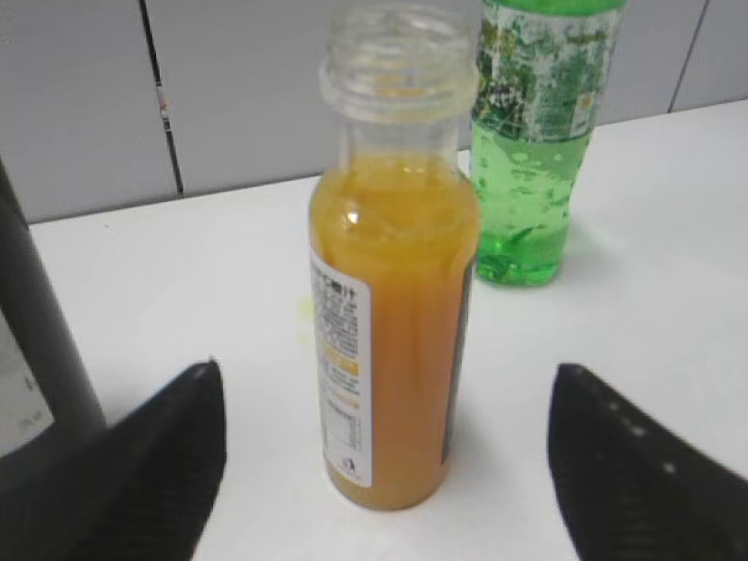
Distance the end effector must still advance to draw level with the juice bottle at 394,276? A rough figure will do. Looks like 2 in.
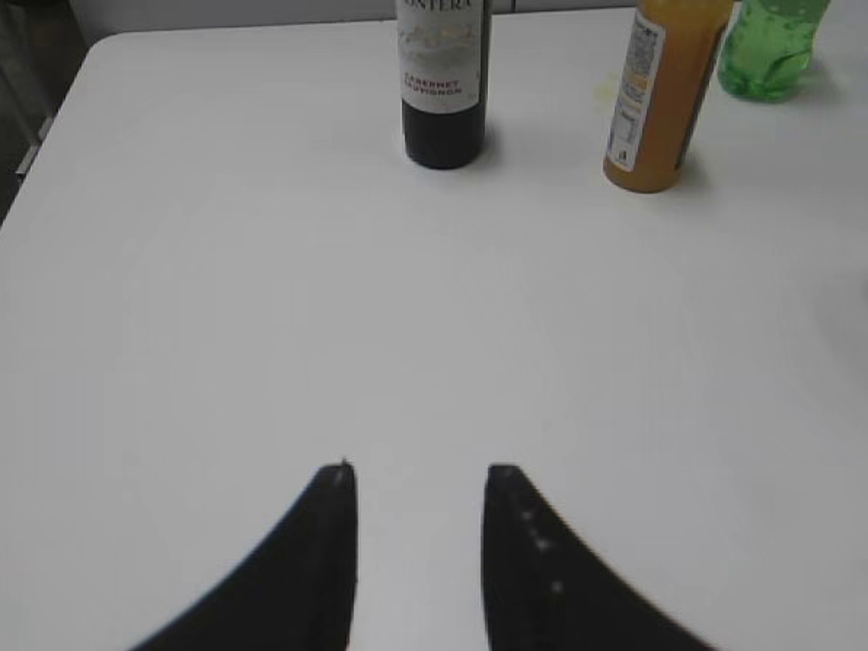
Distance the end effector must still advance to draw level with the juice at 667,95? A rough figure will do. Looks like 14 in.
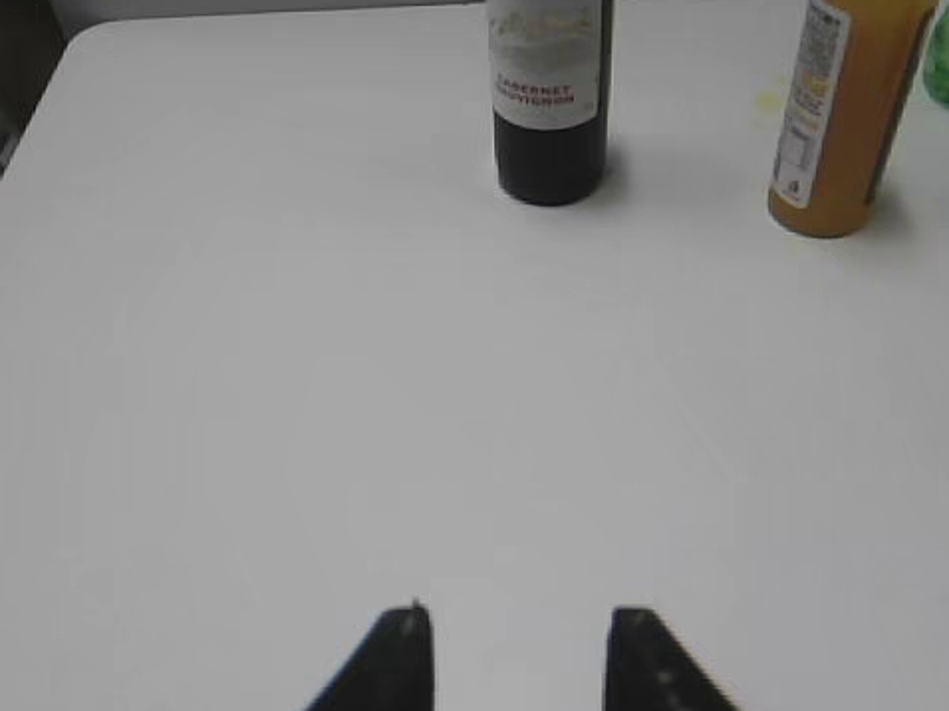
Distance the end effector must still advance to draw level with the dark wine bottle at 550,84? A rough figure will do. Looks like 15 in.
